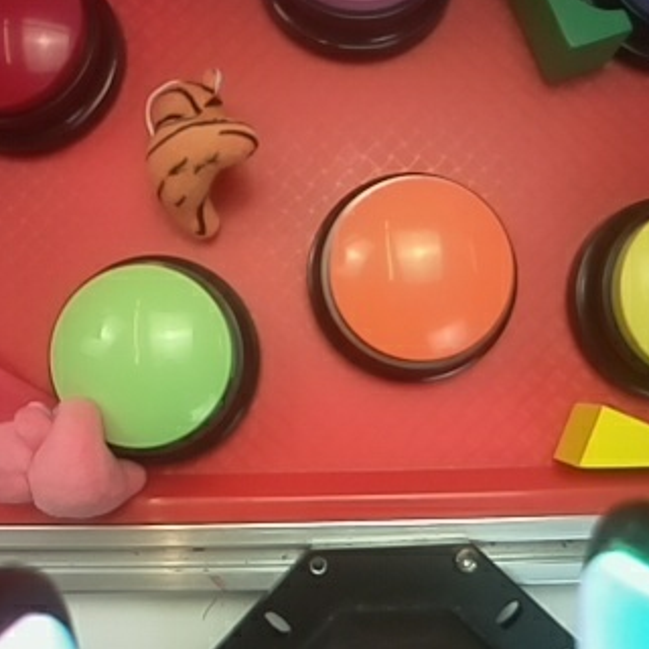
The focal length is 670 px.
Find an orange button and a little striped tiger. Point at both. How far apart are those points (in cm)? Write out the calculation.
Orange button: at (412, 270), depth: about 25.7 cm
Little striped tiger: at (199, 149), depth: about 24.6 cm
Offset across the image: about 9.1 cm
Depth offset = 25.7 - 24.6 = 1.1 cm
Straight-line distance = sqrt(offset across the image^2 + depth offset^2) = sqrt(9.1^2 + 1.1^2) = 9.2 cm
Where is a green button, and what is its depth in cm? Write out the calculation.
Pixel: (149, 353)
Opposite edges: (75, 292), (212, 413)
Span in the image = sqrt((212 - 75)^2 + (413 - 292)^2) = 183 px
True span: about 7.1 cm
Distance = focal length * true span / span in the image = 670 * 7.1 / 183 = 26.0 cm
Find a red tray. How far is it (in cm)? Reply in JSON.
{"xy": [333, 451], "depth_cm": 28.7}
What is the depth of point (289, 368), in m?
0.29
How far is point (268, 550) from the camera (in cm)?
28.3
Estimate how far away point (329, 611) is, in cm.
25.8
